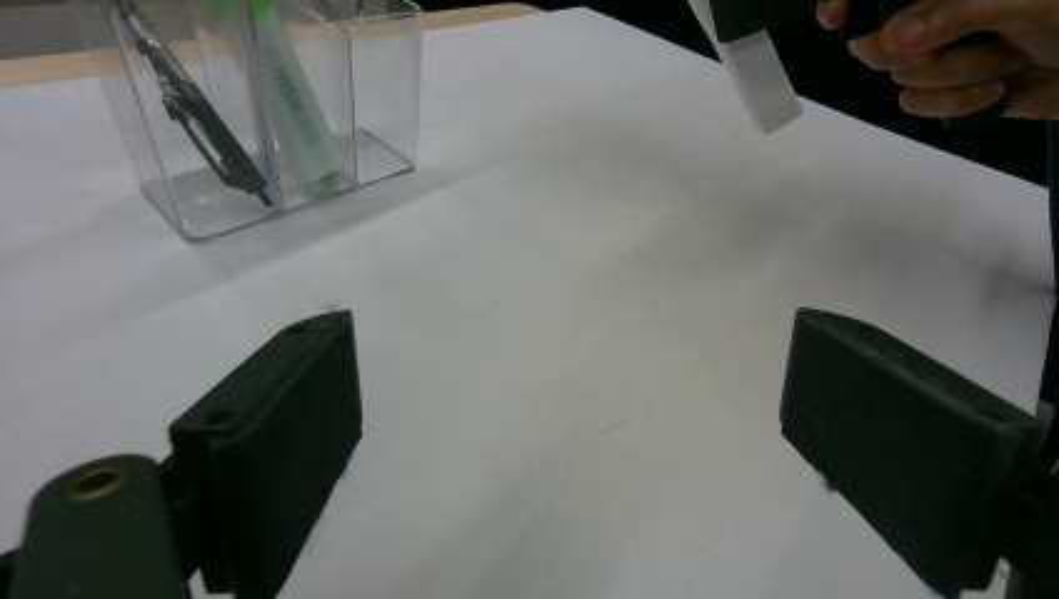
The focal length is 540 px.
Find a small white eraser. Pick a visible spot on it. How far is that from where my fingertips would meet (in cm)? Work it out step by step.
Where the fingertips would meet: pixel (575, 335), depth ≈ 11.4 cm
Small white eraser: pixel (753, 63), depth ≈ 25.2 cm
Ahead = object depth − fingertip depth = 25.2 − 11.4 = 13.8 cm
Right of the fingertips ≈ 9.5 cm
Down from the fingertips ≈ -11.8 cm
Straight-line distance = √(ahead² + right² + down²) = √(13.8² + 9.5² + (-11.8)²) = 20.5 cm
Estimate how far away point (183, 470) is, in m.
0.061
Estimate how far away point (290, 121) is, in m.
0.236
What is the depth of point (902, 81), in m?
0.251
